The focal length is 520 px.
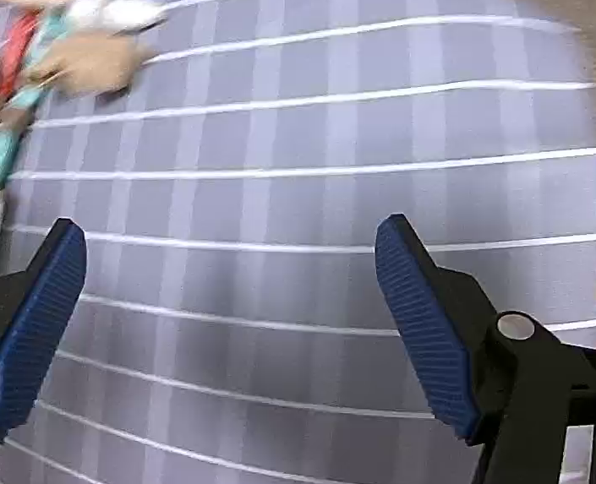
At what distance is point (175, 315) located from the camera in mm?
238

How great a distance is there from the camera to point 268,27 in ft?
0.79

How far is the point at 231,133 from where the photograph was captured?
0.24 meters

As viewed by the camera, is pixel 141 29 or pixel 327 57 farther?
pixel 141 29

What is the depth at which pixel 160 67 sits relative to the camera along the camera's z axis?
0.861 feet

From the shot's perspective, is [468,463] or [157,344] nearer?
[468,463]

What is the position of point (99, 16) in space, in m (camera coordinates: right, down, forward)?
(-0.113, -0.125, 0.260)

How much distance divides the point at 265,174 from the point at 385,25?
8.7 centimetres

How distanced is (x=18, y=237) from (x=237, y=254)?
0.484 ft

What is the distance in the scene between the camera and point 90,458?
243 millimetres

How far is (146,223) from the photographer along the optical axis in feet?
0.82

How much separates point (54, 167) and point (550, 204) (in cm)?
25.9

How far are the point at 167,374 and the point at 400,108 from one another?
0.16 meters

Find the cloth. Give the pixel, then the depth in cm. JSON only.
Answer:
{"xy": [271, 162], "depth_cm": 23.2}

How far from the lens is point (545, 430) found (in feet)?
0.21

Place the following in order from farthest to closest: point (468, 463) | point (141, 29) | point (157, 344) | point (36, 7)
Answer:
1. point (36, 7)
2. point (141, 29)
3. point (157, 344)
4. point (468, 463)

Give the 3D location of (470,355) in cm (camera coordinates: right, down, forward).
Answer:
(2.8, 2.0, 8.1)

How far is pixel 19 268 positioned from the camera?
278 mm
